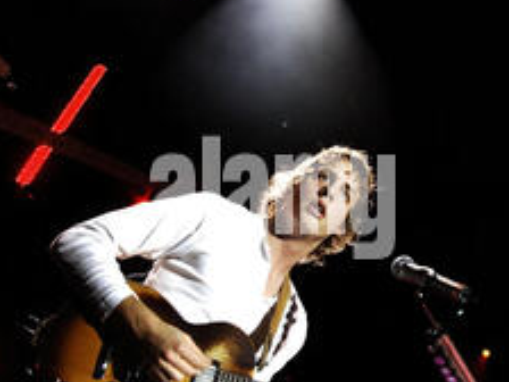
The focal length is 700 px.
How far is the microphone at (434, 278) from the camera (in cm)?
303.3
